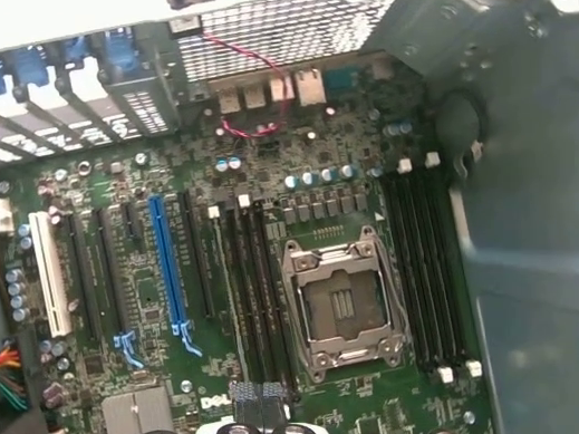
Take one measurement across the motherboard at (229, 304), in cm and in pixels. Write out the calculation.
Real size ≈ 30.7 cm
Opposite edges: (40, 344), (458, 256)
Size in the image = √((458 − 40)² + (344 − 256)²) = 427 px
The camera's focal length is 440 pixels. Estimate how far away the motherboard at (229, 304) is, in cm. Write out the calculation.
Distance = focal length × real size ÷ size in the image = 440 × 30.7 ÷ 427 = 31.6 cm
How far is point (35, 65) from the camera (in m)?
0.196
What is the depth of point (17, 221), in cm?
31.6
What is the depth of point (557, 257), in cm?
22.8
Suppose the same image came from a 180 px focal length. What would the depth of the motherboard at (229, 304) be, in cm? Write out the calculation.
Distance = focal length × real size ÷ size in the image = 180 × 30.7 ÷ 427 = 12.9 cm
